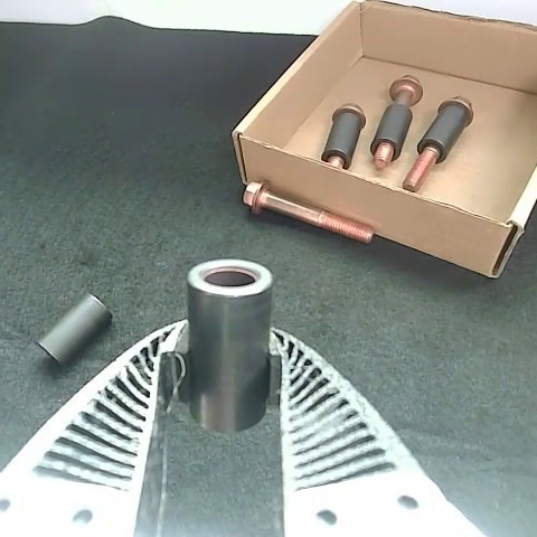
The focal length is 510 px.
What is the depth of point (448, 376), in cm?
23.5
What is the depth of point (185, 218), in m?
0.33
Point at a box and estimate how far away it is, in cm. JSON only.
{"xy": [374, 218], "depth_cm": 27.9}
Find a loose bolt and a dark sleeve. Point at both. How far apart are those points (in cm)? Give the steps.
Loose bolt: at (307, 214), depth ≈ 29.7 cm
Dark sleeve: at (229, 341), depth ≈ 10.7 cm
Offset across the image ≈ 6.2 cm
Depth offset = 29.7 − 10.7 = 19.0 cm
Distance = √(offset across the image² + depth offset²) = √(6.2² + 19.0²) = 20.0 cm
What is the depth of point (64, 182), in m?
0.37
